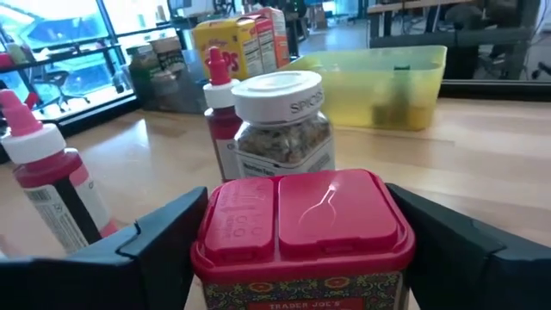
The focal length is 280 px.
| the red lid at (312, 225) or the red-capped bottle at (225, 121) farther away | red-capped bottle |
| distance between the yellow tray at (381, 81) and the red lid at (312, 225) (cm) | 25 |
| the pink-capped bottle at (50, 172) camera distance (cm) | 16 |
